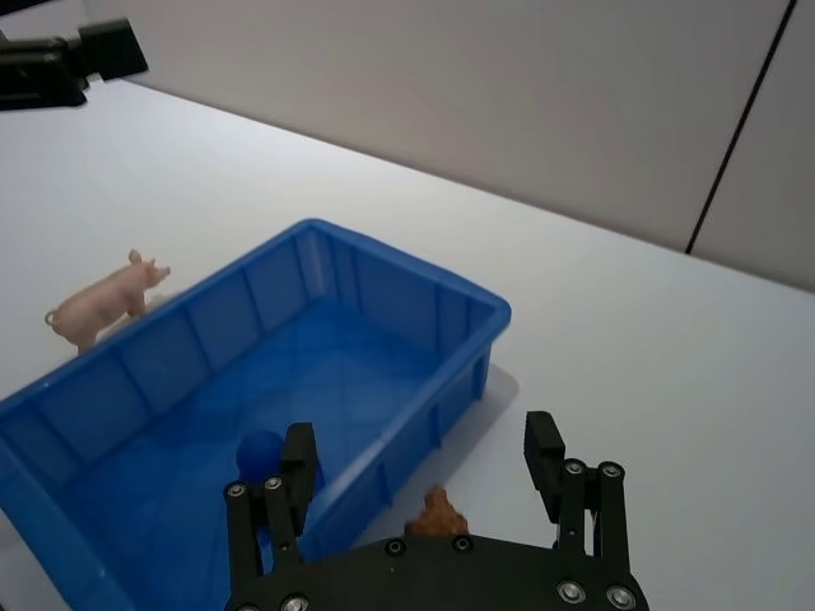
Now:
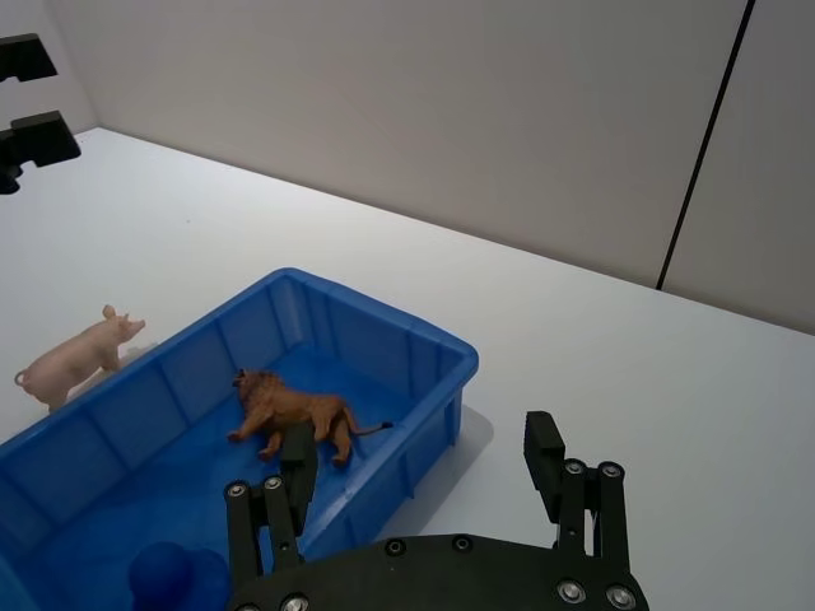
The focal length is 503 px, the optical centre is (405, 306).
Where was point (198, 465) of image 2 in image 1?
[222, 412]
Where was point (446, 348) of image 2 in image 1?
[477, 301]
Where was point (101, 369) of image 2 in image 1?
[126, 315]
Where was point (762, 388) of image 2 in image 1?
[795, 357]
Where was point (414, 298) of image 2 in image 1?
[438, 256]
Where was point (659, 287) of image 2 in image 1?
[688, 250]
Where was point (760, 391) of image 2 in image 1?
[794, 359]
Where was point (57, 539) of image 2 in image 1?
[87, 476]
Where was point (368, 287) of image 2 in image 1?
[392, 243]
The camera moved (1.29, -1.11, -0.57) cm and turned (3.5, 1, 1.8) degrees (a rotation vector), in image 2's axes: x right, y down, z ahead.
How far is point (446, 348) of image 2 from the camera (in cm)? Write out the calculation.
In image 1: (477, 301)
Lens distortion: small
Corrected for the turn = (477, 301) rotated by (-3.5, -1, -1.8) degrees = (468, 330)
Parallax in x = 468 − 446 = 22 px
Pixels from centre = 468 − 405 = 63 px
Depth = (focal length × move right − pixels from centre × move ahead) ÷ parallax = (503 × 1.29 − 63 × (-0.57)) ÷ 22 = (648.87 − (-35.91)) ÷ 22 = 684.78 ÷ 22 = 31.1 cm
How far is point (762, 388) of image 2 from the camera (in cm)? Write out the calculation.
In image 1: (795, 357)
Lens distortion: small
Corrected for the turn = (795, 357) rotated by (-3.5, -1, -1.8) degrees = (786, 375)
Parallax in x = 786 − 762 = 24 px
Pixels from centre = 786 − 405 = 381 px
Depth = (focal length × move right − pixels from centre × move ahead) ÷ parallax = (503 × 1.29 − 381 × (-0.57)) ÷ 24 = (648.87 − (-217.17)) ÷ 24 = 866.04 ÷ 24 = 36.1 cm
